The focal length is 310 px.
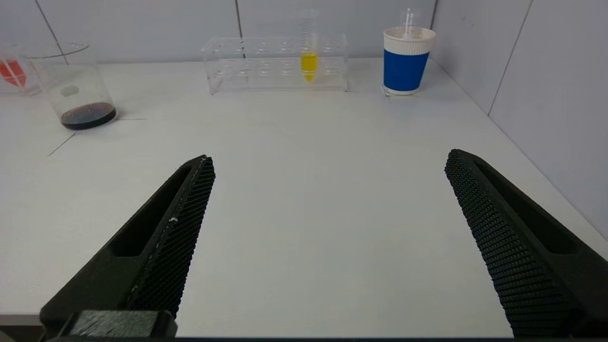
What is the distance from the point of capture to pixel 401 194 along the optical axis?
1.040 feet

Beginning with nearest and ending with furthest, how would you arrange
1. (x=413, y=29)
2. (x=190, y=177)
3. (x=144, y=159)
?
(x=190, y=177) → (x=144, y=159) → (x=413, y=29)

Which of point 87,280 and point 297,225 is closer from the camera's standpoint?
point 87,280

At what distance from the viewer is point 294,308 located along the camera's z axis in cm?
22.4

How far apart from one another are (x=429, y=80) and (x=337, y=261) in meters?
0.432

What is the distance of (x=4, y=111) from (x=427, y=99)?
68.3cm

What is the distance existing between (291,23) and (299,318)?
23.22 inches

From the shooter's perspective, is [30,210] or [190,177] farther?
[30,210]

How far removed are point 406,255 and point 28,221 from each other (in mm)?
360

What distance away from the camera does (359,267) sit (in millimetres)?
249

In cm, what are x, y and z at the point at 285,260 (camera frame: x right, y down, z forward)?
(-1.7, 7.1, 25.8)

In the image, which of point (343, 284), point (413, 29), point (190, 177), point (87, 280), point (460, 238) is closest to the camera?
point (87, 280)

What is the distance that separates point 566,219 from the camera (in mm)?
285

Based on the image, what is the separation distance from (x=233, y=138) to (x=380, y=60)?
0.392 m

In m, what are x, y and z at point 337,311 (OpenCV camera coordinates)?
(0.023, 0.098, 0.221)

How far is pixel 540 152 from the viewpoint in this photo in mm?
342

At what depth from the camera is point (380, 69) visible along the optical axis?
60.5 centimetres

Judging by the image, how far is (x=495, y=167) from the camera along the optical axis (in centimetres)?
35.0

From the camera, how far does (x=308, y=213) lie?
11.84 inches

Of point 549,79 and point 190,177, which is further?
point 549,79

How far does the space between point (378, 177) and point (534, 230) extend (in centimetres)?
25.5

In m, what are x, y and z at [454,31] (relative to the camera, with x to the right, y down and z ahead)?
(0.264, -0.256, 0.548)

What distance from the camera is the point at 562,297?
0.217ft
